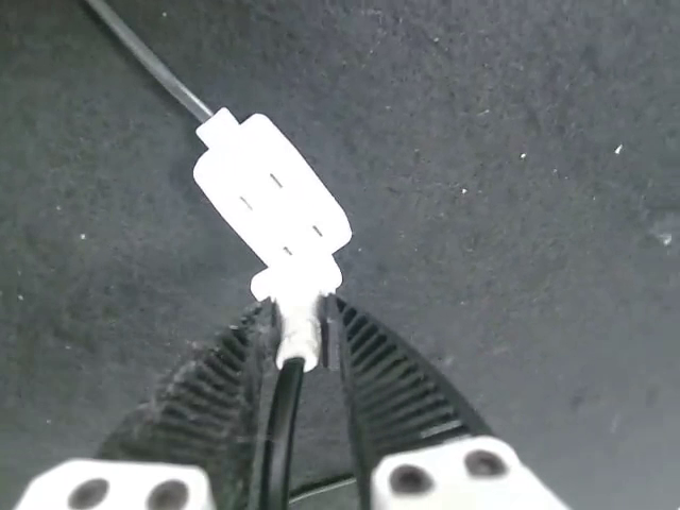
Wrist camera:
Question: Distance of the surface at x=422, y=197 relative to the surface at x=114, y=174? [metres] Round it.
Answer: About 0.11 metres.

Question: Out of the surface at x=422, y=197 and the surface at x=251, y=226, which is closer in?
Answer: The surface at x=251, y=226.

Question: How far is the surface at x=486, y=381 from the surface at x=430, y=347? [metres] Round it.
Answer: About 0.04 metres.

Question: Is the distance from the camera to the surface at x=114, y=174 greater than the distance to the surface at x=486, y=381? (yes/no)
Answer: No.

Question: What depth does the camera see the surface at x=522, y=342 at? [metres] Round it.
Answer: About 0.23 metres.

